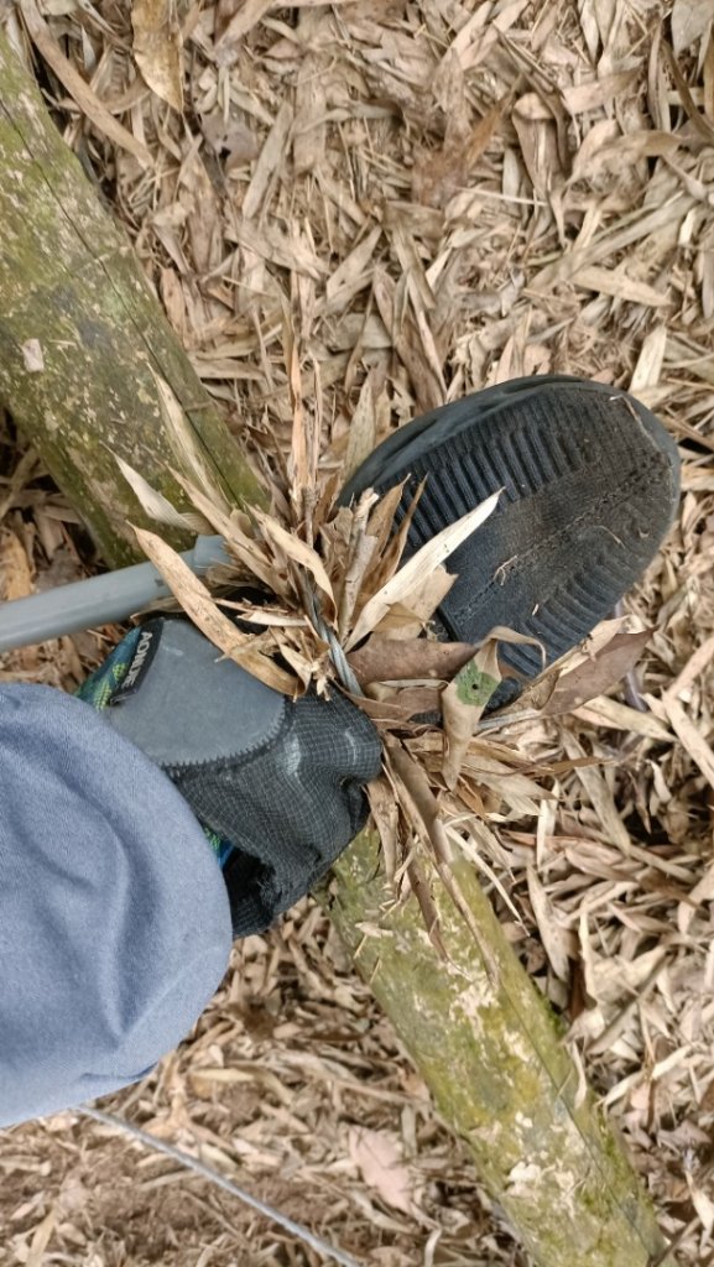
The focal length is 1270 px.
Please report the distance between the lens and the work glove at [244, 760].

46.6cm

How long is the dried bamboo leaf at [212, 615] physically?

8.3cm

In the real world, how wide is the work glove at [244, 760]?

11.4cm

Please work out how wide the hiking boot is.

11.6cm

